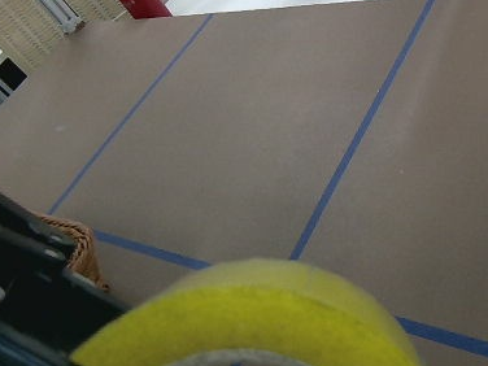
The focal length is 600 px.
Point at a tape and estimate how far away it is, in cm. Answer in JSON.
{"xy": [252, 310], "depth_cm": 13.8}
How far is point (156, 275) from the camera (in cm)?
60.1
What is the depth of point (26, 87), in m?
1.108
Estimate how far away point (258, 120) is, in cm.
70.9
